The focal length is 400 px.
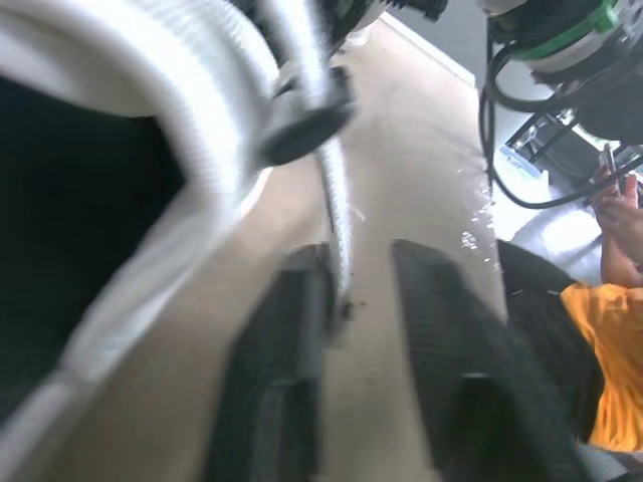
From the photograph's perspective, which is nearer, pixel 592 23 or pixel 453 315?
pixel 453 315

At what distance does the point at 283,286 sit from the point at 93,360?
0.145ft

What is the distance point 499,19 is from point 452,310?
216mm

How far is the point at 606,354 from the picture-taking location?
2.785 feet

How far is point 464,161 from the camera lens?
34.0 centimetres

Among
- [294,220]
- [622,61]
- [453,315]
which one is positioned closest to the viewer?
[453,315]

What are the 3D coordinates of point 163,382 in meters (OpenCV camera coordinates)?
(-0.036, 0.032, 0.087)

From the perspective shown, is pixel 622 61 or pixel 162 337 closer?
pixel 162 337

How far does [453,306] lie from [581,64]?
22.6 centimetres

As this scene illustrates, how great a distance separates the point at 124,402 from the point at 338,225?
0.195 ft

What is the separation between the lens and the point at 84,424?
7.6cm

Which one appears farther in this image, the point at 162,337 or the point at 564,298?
the point at 564,298

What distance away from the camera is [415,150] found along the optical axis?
294 millimetres

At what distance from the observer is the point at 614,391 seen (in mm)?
820

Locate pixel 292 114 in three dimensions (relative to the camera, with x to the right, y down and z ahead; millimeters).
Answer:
(-5, -22, 70)

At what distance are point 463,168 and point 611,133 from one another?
4.02 inches

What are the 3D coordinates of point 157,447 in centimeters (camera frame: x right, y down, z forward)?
(-3.4, 4.3, 8.1)

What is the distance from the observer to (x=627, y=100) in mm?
234

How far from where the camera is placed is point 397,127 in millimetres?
307

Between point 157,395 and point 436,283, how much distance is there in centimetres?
6.4

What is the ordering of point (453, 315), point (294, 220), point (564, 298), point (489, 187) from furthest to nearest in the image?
1. point (564, 298)
2. point (489, 187)
3. point (294, 220)
4. point (453, 315)

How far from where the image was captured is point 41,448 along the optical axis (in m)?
0.07

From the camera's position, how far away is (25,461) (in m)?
0.07
